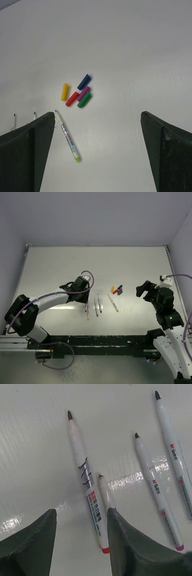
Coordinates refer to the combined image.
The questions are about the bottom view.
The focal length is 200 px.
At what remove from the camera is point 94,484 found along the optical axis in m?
0.176

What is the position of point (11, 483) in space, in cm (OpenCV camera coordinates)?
(-7.1, 0.3, 16.4)

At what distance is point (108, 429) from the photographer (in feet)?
0.538

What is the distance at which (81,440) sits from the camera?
162 millimetres

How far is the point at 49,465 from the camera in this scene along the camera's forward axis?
0.165m

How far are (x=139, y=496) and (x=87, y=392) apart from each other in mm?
102

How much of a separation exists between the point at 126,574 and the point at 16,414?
13.5cm

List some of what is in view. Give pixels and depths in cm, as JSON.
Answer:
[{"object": "blue-ended pen", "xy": [177, 457], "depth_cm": 17.5}, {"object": "shorter-looking pen", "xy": [105, 491], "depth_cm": 17.8}, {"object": "red-ended pen", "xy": [87, 482], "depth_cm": 17.3}, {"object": "purple-ended pen", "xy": [157, 491], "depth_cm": 18.2}]

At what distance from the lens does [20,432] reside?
0.154m

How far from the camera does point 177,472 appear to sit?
0.182 meters

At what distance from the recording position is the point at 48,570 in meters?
0.120

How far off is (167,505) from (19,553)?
151 mm

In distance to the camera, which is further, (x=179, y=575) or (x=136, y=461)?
(x=136, y=461)

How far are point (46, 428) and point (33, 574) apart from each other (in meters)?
0.108

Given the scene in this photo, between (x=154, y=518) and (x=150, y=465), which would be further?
(x=154, y=518)

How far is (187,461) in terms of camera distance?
184mm

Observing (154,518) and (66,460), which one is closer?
(66,460)

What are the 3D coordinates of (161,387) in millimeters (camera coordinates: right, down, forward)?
(53, -75, 161)
